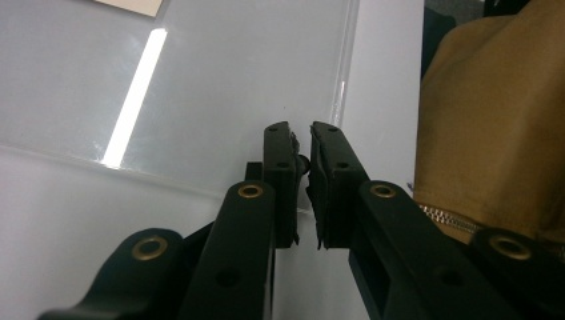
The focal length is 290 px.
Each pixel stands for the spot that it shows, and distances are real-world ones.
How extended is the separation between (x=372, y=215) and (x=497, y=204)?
0.132 metres

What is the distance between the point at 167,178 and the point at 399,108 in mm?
108

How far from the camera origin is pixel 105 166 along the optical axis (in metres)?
0.109

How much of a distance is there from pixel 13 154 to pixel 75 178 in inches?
0.93

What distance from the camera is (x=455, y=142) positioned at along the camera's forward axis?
174mm

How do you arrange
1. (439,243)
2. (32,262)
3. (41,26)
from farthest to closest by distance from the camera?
(41,26) > (32,262) > (439,243)

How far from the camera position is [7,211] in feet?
0.328

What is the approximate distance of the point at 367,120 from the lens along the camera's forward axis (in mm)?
133

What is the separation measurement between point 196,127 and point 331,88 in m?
0.063

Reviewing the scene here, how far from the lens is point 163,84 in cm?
12.2

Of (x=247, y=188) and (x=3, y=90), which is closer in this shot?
(x=247, y=188)

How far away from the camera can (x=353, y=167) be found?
7.9 cm

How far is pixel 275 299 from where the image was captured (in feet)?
0.353

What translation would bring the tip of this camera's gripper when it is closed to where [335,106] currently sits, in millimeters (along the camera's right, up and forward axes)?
(19, 20, 24)

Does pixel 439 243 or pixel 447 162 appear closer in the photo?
pixel 439 243

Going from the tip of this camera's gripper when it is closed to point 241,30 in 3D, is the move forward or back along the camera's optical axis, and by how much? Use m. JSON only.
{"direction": "forward", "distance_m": 0.028}

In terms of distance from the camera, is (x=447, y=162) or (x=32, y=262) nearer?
(x=32, y=262)

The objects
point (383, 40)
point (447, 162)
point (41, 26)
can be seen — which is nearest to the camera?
point (41, 26)

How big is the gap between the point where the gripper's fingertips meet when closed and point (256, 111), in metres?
0.029

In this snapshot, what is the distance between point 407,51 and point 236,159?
10.4 centimetres

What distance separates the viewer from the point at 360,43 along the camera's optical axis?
0.144 metres

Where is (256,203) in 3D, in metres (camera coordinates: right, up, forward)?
(-0.006, -0.010, 0.070)

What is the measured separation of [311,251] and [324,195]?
41mm

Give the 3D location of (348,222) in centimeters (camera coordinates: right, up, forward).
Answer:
(1.8, -1.7, 8.1)

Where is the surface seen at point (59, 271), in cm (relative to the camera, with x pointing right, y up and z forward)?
(-7.6, -3.8, 9.7)

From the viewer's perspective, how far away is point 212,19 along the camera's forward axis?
13.4 cm

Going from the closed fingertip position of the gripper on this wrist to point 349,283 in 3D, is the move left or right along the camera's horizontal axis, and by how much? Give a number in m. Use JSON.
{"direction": "right", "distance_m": 0.022}
